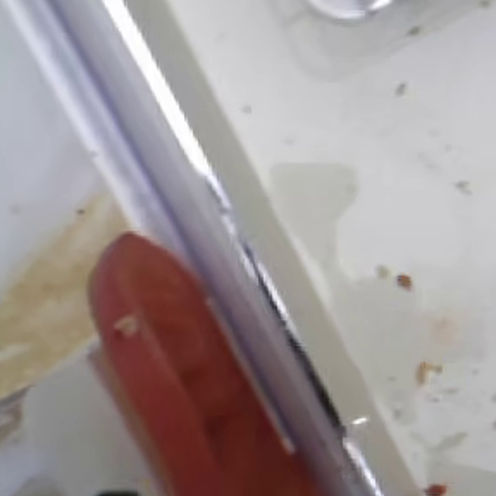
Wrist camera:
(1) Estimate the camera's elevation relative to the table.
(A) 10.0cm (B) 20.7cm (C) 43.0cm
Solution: B
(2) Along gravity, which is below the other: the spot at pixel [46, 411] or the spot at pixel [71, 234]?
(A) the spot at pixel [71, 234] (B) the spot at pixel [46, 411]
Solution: A
